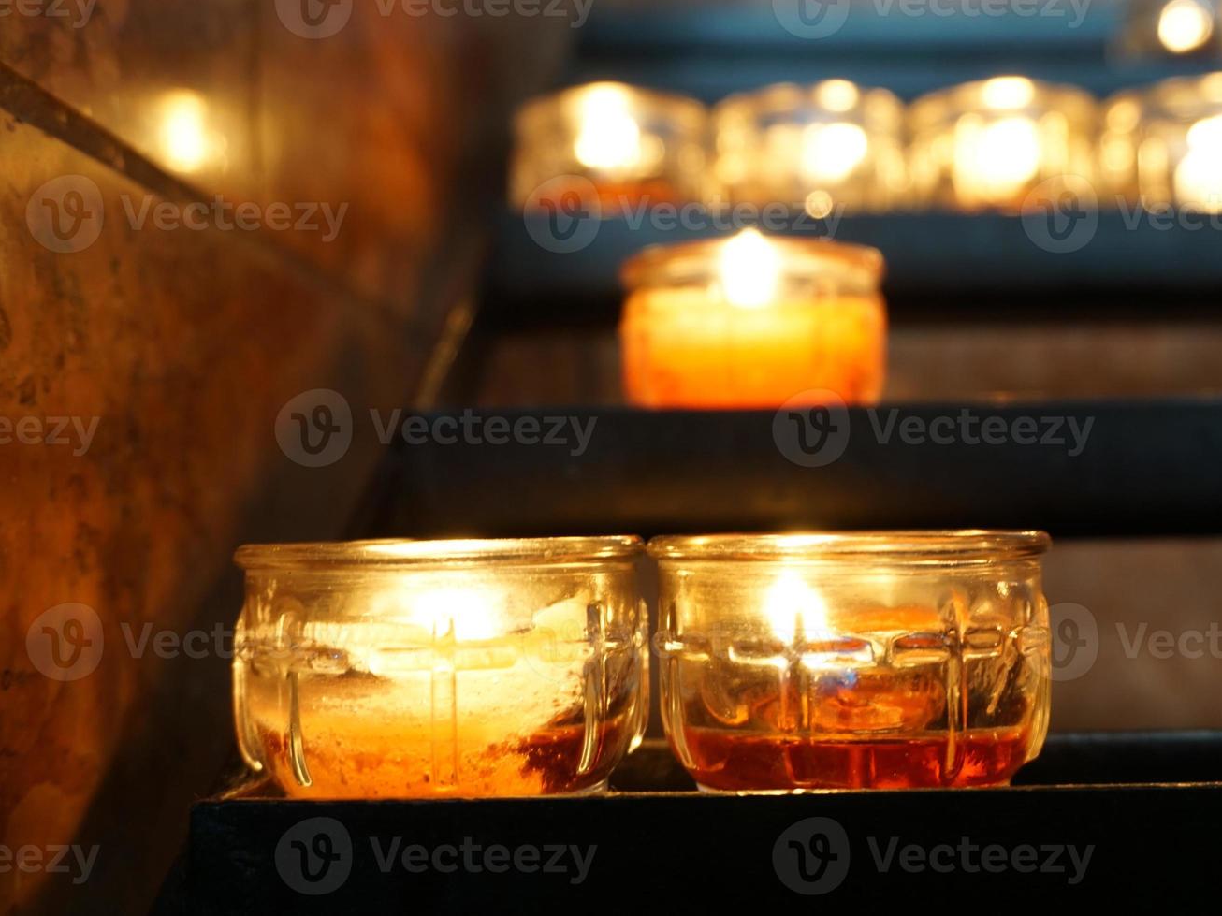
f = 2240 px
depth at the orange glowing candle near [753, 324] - 51.4 cm
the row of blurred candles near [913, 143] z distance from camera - 70.7 cm
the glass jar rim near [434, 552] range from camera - 37.6 cm
